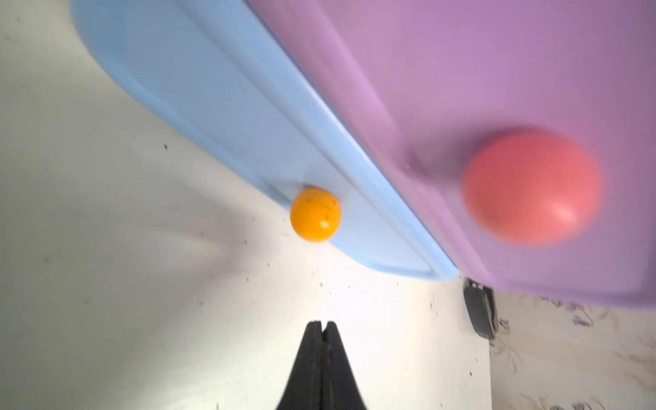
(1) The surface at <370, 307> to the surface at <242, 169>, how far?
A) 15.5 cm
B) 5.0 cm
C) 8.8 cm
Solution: A
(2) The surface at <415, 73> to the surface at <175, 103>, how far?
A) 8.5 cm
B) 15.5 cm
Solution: A
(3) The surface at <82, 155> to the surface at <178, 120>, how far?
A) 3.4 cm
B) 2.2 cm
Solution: A
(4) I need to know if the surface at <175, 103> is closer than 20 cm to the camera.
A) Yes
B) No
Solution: A
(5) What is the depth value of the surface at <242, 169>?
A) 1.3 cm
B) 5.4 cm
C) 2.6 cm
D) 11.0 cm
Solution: D
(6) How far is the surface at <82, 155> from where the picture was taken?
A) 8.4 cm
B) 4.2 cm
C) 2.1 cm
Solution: A
